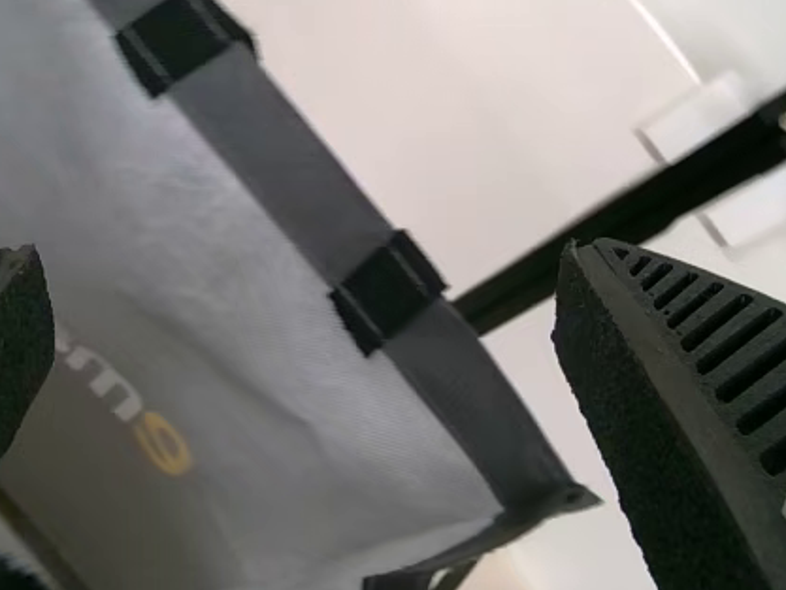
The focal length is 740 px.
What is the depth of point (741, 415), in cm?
7.5
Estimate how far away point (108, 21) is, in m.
0.249
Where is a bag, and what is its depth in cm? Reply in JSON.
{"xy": [164, 174], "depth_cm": 26.3}
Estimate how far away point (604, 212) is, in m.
0.543
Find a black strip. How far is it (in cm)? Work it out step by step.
Position in the image: (396, 283)
Opposite edges: (346, 325), (427, 258)
Apparent size = sqrt((427 - 346)**2 + (325 - 258)**2) = 105 px
Actual size ~ 3.7 cm
Distance = focal length * actual size / apparent size = 740 * 3.7 / 105 = 26.1 cm
